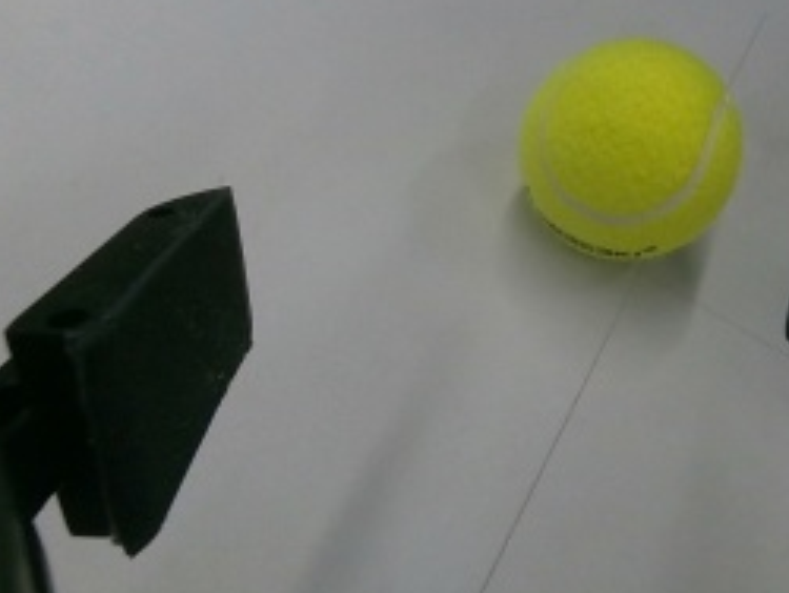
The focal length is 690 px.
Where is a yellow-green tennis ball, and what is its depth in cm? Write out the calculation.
Pixel: (632, 121)
Edge pixels: (522, 148), (740, 148)
Size in pixels = 740 - 522 = 218 px
Real size ~ 6.1 cm
Distance from the camera = focal length * real size / size in pixels = 690 * 6.1 / 218 = 19.3 cm
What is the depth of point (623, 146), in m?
0.183
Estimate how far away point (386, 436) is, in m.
0.181
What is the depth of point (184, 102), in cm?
23.2
